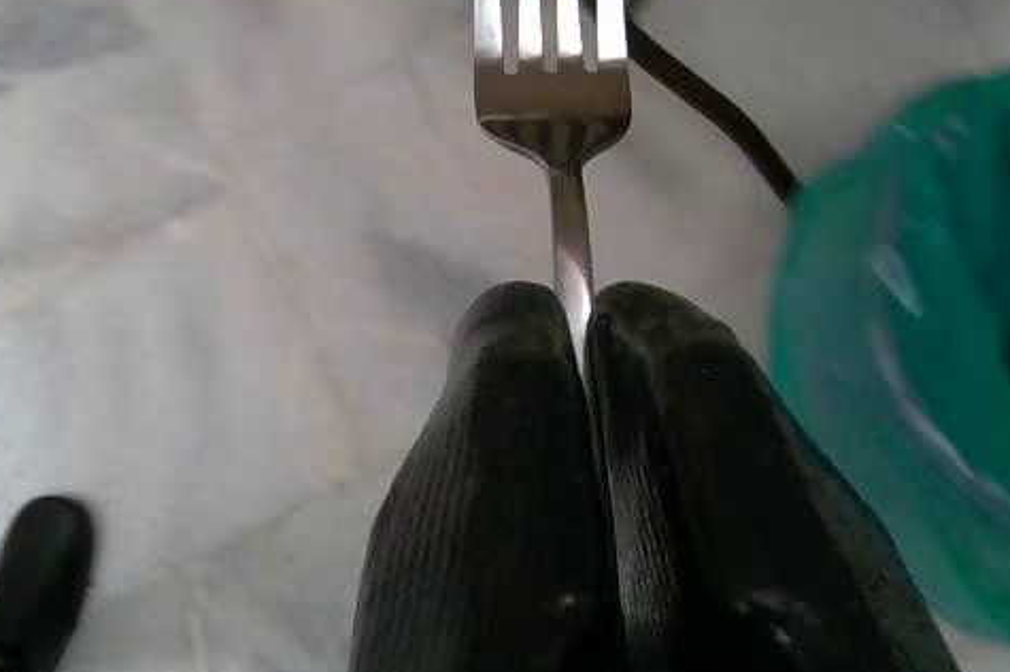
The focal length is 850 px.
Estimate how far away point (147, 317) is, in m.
0.706
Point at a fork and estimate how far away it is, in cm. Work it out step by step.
Position in the image: (558, 109)
Opposite edges: (479, 121), (629, 109)
Apparent size = √((629 - 479)² + (121 - 109)²) = 150 px
Actual size ≈ 2.1 cm
Depth = focal length × actual size / apparent size = 850 × 2.1 / 150 = 11.9 cm
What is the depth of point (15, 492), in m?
0.666
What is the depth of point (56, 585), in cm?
60.6
